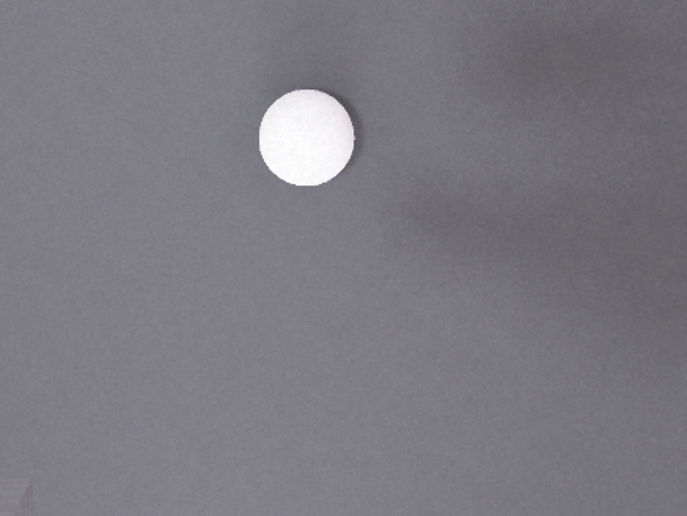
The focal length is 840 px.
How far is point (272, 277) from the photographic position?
0.422 metres

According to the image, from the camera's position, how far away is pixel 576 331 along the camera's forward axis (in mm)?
445

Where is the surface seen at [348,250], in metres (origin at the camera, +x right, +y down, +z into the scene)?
(0.002, -0.003, 0.420)

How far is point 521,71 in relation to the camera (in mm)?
398

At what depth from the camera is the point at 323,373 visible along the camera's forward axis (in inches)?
17.39

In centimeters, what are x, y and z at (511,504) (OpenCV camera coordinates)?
(9.5, 14.0, 47.8)

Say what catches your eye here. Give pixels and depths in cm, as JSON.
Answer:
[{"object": "ball", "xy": [305, 137], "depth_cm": 35.7}]

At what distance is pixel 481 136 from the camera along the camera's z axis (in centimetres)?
40.6

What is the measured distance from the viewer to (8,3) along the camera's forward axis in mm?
369

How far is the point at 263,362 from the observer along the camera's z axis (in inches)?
17.21

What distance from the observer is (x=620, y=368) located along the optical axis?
454mm
